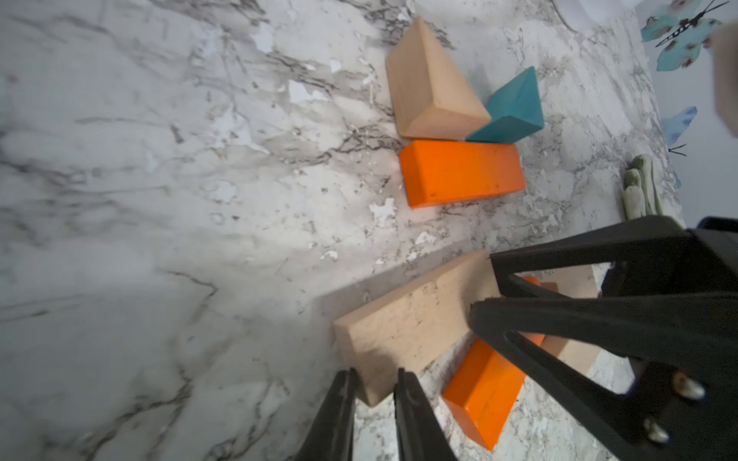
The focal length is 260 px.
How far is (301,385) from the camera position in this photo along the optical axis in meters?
0.095

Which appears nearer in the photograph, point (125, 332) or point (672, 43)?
point (125, 332)

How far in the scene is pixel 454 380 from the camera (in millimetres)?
129

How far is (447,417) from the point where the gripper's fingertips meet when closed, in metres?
0.060

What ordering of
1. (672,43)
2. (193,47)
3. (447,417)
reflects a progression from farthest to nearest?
(672,43) → (447,417) → (193,47)

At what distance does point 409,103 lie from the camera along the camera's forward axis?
125 mm

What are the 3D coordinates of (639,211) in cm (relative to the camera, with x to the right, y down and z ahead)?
(29.2, -2.2, 28.1)

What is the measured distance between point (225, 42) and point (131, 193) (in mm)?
62

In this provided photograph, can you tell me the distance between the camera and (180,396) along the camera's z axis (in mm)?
77

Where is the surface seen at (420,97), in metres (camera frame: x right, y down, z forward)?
(0.023, -0.058, 0.119)

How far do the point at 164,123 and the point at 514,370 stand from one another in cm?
18.0

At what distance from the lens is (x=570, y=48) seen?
0.933 ft

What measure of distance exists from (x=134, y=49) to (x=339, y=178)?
0.077 m

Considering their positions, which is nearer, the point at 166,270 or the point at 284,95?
the point at 166,270

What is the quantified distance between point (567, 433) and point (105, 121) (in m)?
0.286

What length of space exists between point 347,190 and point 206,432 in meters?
0.093

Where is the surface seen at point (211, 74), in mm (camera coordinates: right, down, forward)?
(-58, -54, 94)

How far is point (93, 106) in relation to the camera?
0.250 ft

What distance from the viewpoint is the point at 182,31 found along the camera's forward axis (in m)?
0.091

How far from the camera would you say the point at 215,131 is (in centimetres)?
9.2

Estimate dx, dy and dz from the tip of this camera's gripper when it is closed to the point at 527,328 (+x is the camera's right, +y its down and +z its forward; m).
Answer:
(0.058, -0.017, 0.001)

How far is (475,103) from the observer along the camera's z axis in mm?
126

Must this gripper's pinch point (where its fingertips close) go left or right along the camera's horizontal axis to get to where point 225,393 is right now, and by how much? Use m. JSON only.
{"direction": "left", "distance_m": 0.047}

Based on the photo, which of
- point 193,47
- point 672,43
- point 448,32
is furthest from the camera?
point 672,43

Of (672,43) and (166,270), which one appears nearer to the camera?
(166,270)

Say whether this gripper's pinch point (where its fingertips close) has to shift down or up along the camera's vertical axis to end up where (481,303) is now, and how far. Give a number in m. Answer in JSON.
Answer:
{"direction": "up", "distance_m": 0.022}

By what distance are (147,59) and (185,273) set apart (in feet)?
0.220
